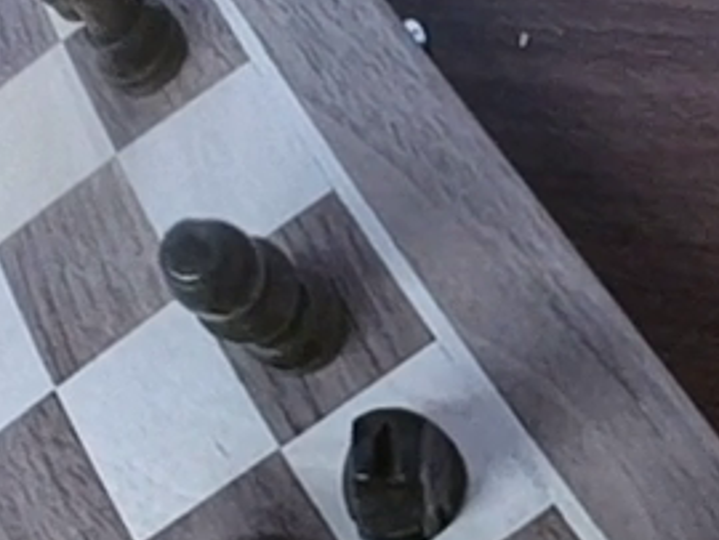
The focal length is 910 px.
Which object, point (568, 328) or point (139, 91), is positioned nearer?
point (568, 328)

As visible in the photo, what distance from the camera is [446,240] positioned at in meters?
0.14

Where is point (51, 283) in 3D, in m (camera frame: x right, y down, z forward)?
(-0.055, 0.003, 0.156)

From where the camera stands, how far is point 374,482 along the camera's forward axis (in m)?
0.10

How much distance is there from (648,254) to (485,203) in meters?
0.04

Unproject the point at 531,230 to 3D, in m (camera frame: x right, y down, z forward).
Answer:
(0.027, -0.006, 0.139)

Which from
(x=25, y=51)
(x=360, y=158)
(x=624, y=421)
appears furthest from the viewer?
(x=25, y=51)

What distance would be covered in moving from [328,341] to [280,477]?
2.3cm

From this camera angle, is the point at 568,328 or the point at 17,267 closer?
the point at 568,328

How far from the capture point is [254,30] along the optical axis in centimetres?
16.1

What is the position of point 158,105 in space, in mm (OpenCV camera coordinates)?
(-37, -29, 161)

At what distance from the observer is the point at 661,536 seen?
0.12 m

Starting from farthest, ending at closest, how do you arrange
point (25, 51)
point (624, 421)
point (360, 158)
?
1. point (25, 51)
2. point (360, 158)
3. point (624, 421)

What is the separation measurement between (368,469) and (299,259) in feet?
0.18

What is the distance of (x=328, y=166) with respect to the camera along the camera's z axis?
15.0 centimetres

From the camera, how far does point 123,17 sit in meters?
0.15

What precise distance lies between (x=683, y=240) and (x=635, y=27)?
0.150 feet

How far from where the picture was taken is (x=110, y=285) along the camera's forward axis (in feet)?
0.50

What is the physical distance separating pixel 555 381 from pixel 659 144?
57mm

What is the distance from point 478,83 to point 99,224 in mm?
77

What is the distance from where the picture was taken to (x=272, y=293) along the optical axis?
0.12 m

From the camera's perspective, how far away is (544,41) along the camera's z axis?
0.17m

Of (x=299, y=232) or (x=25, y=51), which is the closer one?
(x=299, y=232)
